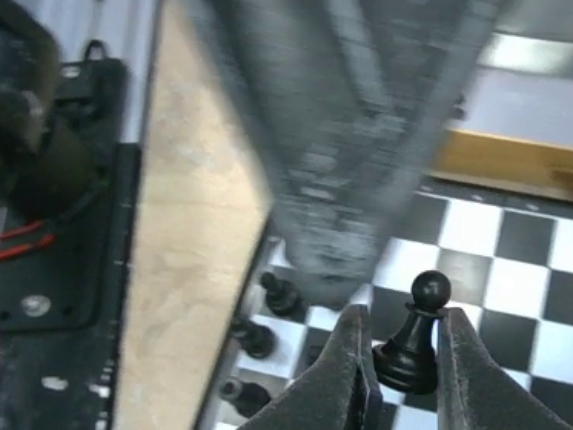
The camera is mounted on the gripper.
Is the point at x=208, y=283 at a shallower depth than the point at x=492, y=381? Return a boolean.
False

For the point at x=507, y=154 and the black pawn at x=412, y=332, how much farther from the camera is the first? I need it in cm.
25.6

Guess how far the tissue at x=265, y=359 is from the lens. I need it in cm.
Tissue not visible

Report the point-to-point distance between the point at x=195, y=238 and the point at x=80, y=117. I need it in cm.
12.7

